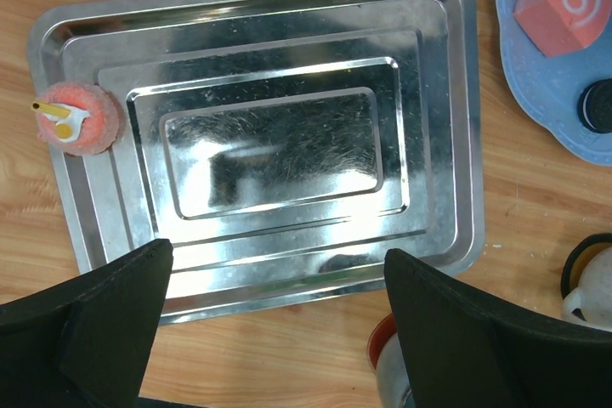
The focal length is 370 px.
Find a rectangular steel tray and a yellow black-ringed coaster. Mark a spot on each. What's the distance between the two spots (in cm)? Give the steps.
Rectangular steel tray: pixel (291, 161), depth ~ 30.9 cm
Yellow black-ringed coaster: pixel (599, 241), depth ~ 34.7 cm
Gap across the image ~ 30.4 cm
Depth gap = 34.7 - 30.9 = 3.8 cm
Straight-line distance = sqrt(gap across the image**2 + depth gap**2) = sqrt(30.4**2 + 3.8**2) = 30.6 cm
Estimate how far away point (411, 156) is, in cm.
31.7
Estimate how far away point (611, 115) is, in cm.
30.9
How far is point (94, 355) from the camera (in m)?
0.090
